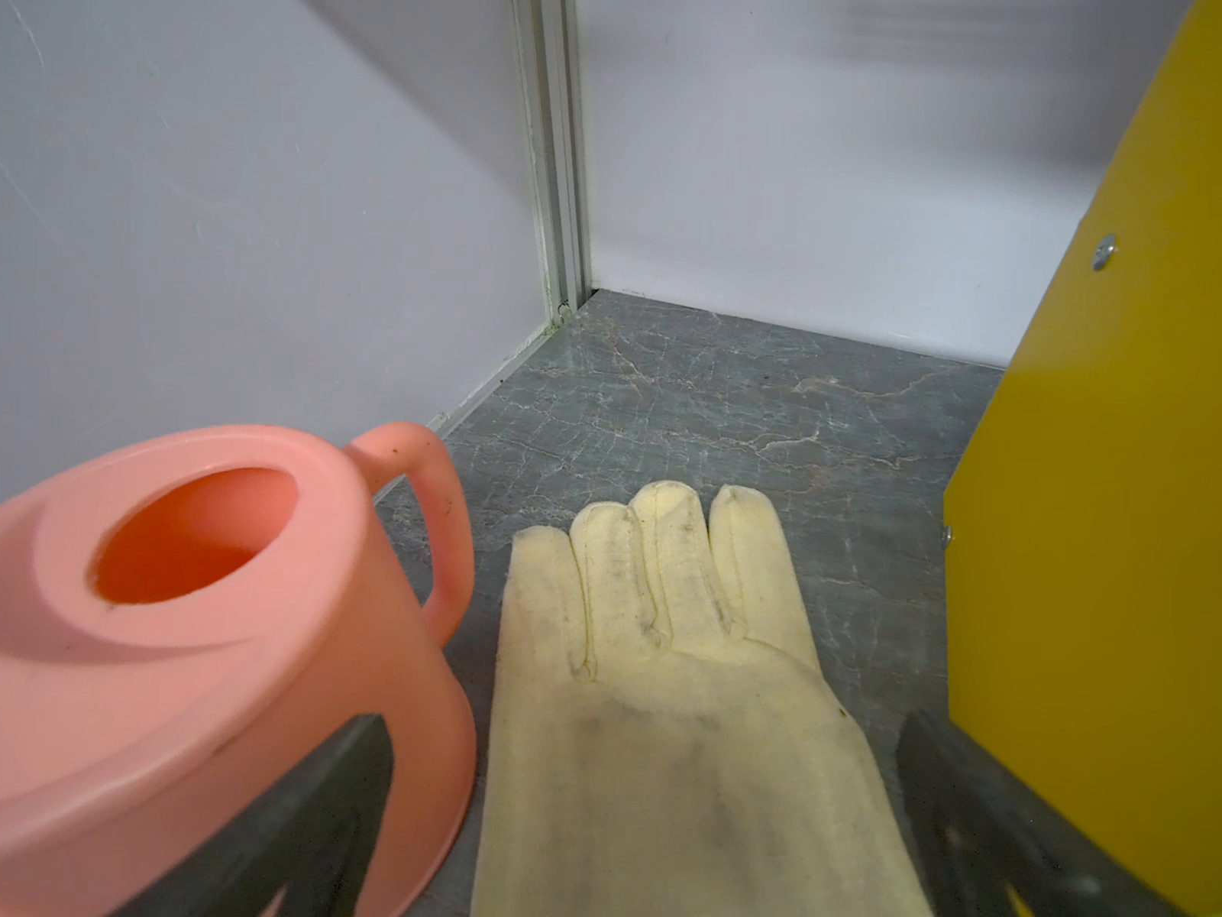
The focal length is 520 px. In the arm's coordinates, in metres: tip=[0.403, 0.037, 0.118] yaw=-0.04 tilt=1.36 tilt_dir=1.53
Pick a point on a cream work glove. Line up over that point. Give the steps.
Cream work glove: pixel (670, 715)
Spot straight below the gripper: (630, 905)
Offset right in the picture ≈ 0.016 m
Offset up in the picture ≈ 0.051 m
Picture right, in the arm's axes = (cos(yaw), sin(yaw)) = (cos(-0.04), sin(-0.04)) = (0.999, -0.040)
Picture up, in the arm's axes = (-sin(yaw), cos(yaw)) = (0.040, 0.999)
Move = offset right * picture right + offset up * picture up = 0.016 * (0.999, -0.040) + 0.051 * (0.040, 0.999) = (0.018, 0.050) m
New position = tip + move = (0.403, 0.037) + (0.018, 0.050) = (0.421, 0.087) m
Length of the move = sqrt(0.018^2 + 0.050^2) = 0.053 m
Lined up before the move (within 0.02 m)? 0.053 >= 0.02, so no
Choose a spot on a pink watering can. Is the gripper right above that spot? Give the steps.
Pink watering can: pixel (130, 635)
Spot straight below the gripper: (630, 905)
Offset right in the picture ≈ -0.095 m
Offset up in the picture ≈ 0.015 m
Picture right, in the arm's axes = (cos(yaw), sin(yaw)) = (cos(-0.04), sin(-0.04)) = (0.999, -0.040)
Picture up, in the arm's axes = (-sin(yaw), cos(yaw)) = (0.040, 0.999)
Move = offset right * picture right + offset up * picture up = -0.095 * (0.999, -0.040) + 0.015 * (0.040, 0.999) = (-0.094, 0.019) m
New position = tip + move = (0.403, 0.037) + (-0.094, 0.019) = (0.309, 0.056) m
Length of the move = sqrt((-0.094)^2 + 0.019^2) = 0.096 m
Lined up (within 0.02 m)? 0.096 >= 0.02, so no
